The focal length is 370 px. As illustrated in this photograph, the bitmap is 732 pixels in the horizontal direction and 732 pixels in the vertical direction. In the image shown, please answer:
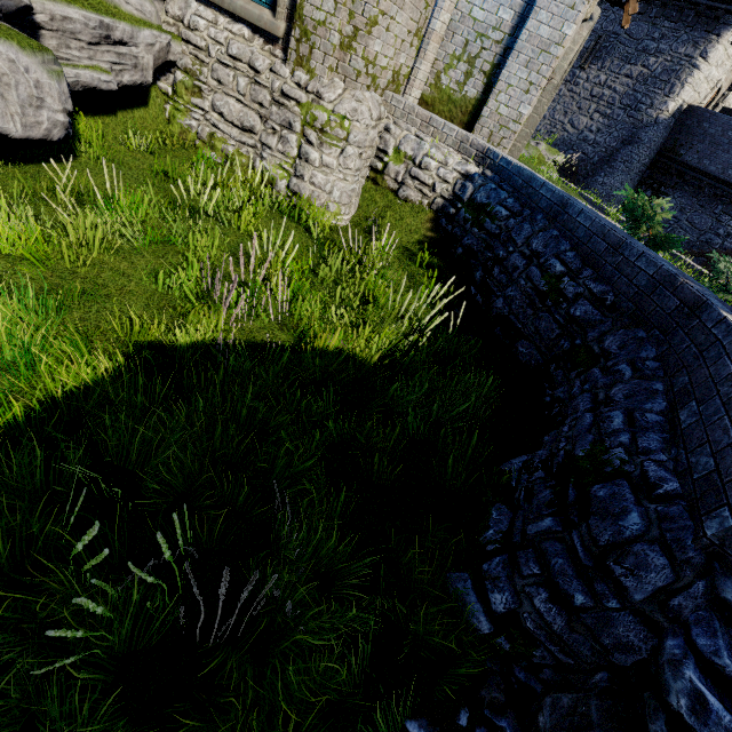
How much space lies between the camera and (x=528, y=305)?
20.0 ft

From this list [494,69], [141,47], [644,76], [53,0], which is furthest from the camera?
[644,76]

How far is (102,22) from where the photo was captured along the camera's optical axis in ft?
20.1

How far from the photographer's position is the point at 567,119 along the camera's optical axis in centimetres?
2545

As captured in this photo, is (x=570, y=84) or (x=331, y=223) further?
(x=570, y=84)

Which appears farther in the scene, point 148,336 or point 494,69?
point 494,69

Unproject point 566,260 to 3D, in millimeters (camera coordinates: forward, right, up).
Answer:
(5793, 3177, 1675)

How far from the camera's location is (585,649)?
264 centimetres

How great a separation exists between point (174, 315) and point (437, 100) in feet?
29.1

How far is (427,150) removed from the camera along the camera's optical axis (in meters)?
8.16

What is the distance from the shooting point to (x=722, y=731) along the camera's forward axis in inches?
76.0

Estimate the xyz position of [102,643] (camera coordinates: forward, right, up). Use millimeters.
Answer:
(2193, -1580, -1662)

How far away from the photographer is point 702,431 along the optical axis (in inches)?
115

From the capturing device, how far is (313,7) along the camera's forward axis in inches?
266

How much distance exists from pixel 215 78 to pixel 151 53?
118 cm

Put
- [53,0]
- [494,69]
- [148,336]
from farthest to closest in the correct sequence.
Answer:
[494,69] → [53,0] → [148,336]

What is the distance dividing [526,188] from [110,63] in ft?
26.2

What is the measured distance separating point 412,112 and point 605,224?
531 centimetres

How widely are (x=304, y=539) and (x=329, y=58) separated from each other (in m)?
8.41

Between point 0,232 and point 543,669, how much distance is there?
7.38 metres

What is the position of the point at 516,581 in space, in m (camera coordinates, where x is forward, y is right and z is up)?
(2.90, 1.19, -1.71)

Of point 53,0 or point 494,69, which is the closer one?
point 53,0

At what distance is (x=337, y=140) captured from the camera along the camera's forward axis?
25.0ft
